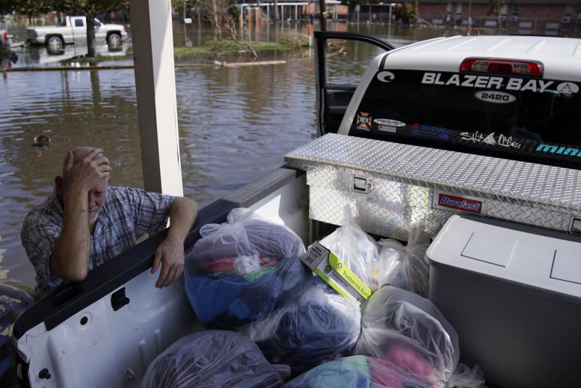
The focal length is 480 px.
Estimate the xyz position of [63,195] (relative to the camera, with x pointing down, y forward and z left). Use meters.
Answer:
(0.01, 2.05, 0.99)

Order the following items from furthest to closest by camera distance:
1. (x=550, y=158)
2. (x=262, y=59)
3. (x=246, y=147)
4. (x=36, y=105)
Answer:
1. (x=262, y=59)
2. (x=36, y=105)
3. (x=246, y=147)
4. (x=550, y=158)

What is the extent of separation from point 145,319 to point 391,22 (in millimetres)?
68455

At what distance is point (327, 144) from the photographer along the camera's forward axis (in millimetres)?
3239

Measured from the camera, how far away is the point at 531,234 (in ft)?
7.57

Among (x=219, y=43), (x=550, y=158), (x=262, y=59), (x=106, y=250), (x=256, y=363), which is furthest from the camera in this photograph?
(x=219, y=43)

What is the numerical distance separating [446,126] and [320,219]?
1.05 m

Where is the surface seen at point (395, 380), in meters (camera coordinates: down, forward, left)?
(0.65, 1.72, -0.37)

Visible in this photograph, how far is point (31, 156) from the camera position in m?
8.73

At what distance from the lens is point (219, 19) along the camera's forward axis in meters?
30.7

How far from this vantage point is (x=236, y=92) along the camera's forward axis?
15.1 meters

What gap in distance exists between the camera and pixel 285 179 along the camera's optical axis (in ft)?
9.50

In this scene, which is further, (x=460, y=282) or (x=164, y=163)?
(x=164, y=163)

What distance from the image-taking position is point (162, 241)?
6.71 feet

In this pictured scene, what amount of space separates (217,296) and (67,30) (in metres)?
29.5

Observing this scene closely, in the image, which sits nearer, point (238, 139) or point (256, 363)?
point (256, 363)

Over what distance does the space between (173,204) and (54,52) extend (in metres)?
27.1

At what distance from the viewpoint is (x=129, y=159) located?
8.71 metres

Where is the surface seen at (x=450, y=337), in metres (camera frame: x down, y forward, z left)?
(0.61, 2.10, -0.68)

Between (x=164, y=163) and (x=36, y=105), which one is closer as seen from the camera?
(x=164, y=163)

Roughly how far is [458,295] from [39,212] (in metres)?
1.91

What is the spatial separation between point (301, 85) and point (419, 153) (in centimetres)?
1379

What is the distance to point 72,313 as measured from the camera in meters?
1.59
